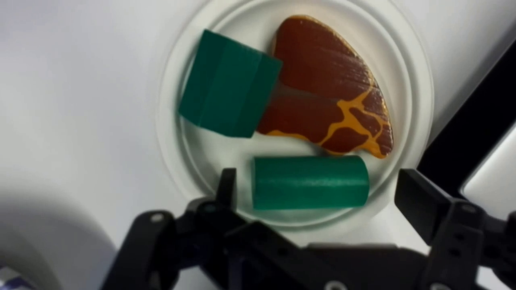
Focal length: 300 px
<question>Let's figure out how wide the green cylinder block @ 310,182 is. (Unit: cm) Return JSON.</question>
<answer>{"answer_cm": 3.0}</answer>
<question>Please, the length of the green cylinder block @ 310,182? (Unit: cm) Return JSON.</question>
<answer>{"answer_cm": 6.6}</answer>
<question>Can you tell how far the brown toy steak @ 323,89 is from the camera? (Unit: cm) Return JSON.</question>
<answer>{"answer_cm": 16.3}</answer>
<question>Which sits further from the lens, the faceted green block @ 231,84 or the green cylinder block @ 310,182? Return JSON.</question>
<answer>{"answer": "green cylinder block"}</answer>
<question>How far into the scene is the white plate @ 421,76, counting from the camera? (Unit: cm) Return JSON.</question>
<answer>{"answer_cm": 17.1}</answer>
